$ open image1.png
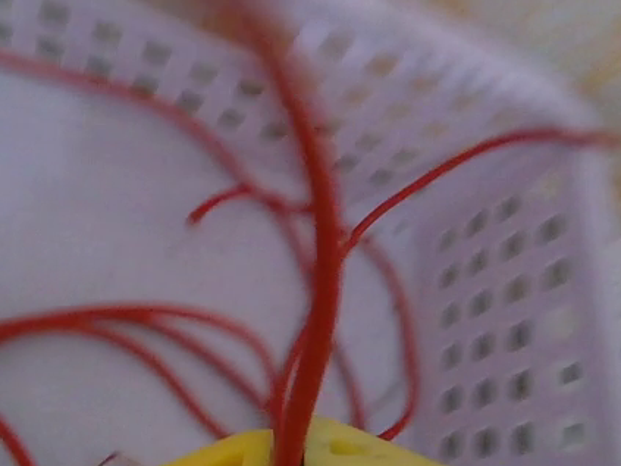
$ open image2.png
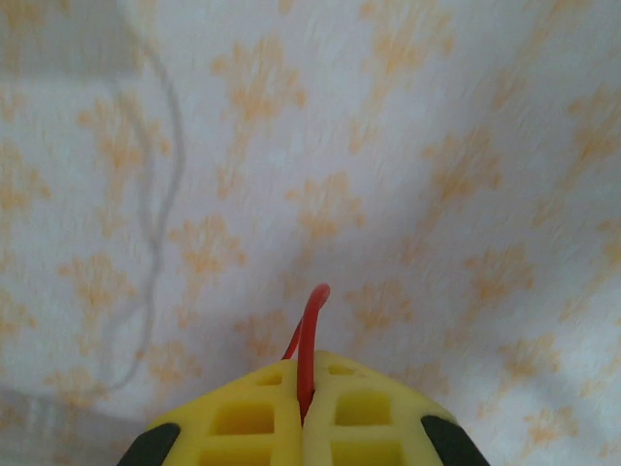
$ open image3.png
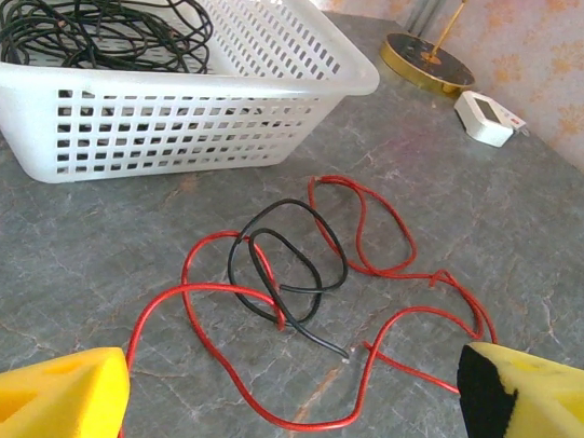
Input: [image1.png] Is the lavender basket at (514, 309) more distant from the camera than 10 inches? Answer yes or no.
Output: No.
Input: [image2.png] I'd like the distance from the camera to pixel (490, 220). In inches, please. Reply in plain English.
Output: The z-distance from the camera to pixel (490, 220) is 10.6 inches.
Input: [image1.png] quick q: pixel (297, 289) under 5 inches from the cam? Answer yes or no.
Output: No.
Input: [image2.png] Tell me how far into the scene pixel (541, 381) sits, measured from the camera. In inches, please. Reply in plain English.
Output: By my estimate, pixel (541, 381) is 13.2 inches from the camera.
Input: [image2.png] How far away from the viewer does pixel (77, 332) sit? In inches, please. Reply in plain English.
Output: From where the picture was taken, pixel (77, 332) is about 12.5 inches away.
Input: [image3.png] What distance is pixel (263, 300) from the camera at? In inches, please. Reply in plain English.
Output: Pixel (263, 300) lies at roughly 10.2 inches from the camera.
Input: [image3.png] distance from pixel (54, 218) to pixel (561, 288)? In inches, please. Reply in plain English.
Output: Measured point to point, pixel (54, 218) and pixel (561, 288) are 16.5 inches apart.
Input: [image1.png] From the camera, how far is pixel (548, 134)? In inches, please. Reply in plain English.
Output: The image puts pixel (548, 134) at a depth of 7.1 inches.
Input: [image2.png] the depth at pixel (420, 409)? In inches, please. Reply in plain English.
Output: Pixel (420, 409) has a depth from the camera of 2.6 inches.
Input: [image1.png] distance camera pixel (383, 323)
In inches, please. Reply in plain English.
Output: Pixel (383, 323) sits 8.4 inches from the camera.
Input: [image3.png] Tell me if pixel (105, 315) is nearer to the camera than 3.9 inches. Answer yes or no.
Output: No.
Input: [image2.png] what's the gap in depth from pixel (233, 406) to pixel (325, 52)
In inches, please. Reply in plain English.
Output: The distance from the camera to pixel (325, 52) exceeds that to pixel (233, 406) by 6.0 inches.
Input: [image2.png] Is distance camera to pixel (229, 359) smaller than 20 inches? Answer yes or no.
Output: Yes.
